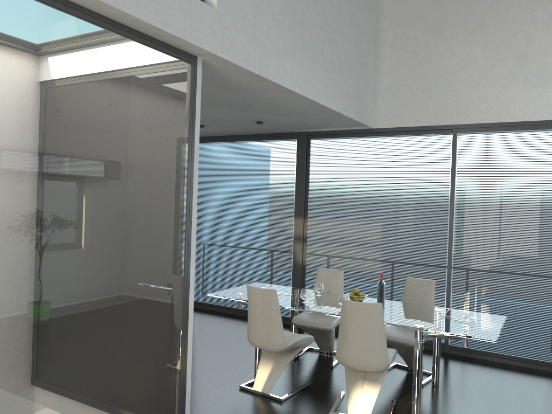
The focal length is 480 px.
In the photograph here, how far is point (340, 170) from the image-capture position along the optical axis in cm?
634

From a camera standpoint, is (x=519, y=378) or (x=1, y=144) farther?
(x=519, y=378)

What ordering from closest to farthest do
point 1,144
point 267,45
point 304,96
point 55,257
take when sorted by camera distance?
point 1,144, point 55,257, point 267,45, point 304,96

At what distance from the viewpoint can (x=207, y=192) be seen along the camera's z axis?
7459mm

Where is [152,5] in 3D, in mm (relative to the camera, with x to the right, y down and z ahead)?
(-709, -1157, 2739)

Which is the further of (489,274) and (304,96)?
(489,274)

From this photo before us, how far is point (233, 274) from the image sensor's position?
23.7 feet

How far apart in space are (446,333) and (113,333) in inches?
98.2

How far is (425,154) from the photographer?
19.1 feet

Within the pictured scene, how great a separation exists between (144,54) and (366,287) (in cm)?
428

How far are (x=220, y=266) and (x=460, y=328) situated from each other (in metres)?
4.15

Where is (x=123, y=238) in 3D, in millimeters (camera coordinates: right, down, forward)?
(-900, 186, 2815)

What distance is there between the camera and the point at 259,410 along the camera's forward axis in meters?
3.91

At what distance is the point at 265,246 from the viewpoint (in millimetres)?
6944

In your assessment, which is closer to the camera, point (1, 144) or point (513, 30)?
point (1, 144)

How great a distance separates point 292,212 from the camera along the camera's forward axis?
6.71m

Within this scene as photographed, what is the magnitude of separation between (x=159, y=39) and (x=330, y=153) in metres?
3.75

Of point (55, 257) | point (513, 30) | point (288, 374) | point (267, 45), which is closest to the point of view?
point (55, 257)

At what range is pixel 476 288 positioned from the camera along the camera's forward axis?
5.50 meters

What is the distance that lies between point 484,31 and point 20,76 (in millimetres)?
5034

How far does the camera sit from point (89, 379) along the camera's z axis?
264cm

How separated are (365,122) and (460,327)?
112 inches

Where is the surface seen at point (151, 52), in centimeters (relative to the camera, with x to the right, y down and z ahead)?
(-77, -96, 296)
